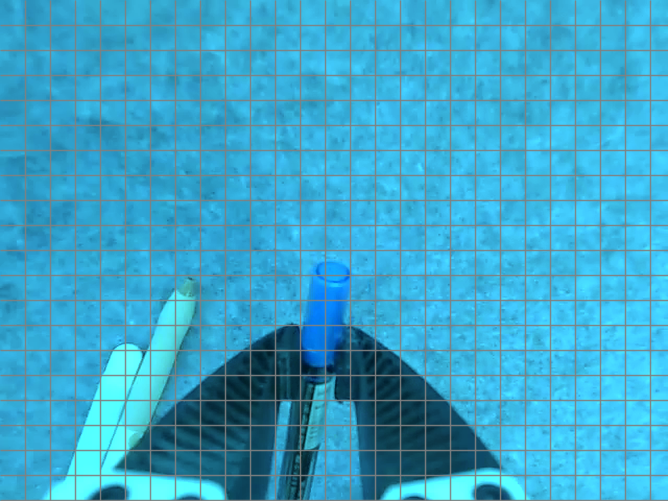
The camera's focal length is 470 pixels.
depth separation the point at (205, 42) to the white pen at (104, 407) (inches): 1.3
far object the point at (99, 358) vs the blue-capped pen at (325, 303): point at (99, 358)
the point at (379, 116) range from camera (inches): 5.8
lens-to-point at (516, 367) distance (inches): 6.7
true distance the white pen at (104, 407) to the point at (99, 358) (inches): 0.7
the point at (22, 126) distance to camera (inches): 6.2
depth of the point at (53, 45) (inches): 5.9
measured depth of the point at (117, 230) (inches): 6.5
